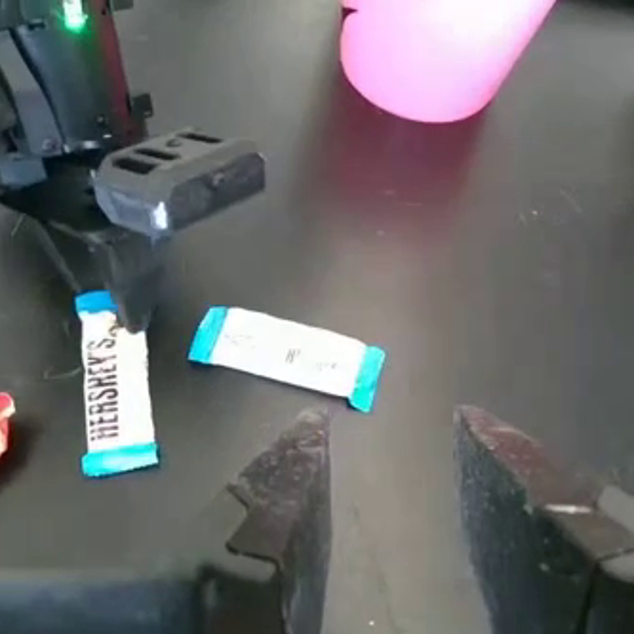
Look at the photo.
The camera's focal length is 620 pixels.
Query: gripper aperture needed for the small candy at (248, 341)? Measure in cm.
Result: 3 centimetres or so.
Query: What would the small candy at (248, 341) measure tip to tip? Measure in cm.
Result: I'd guess 9 centimetres.
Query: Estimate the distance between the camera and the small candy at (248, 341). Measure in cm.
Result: 31 centimetres from the camera.
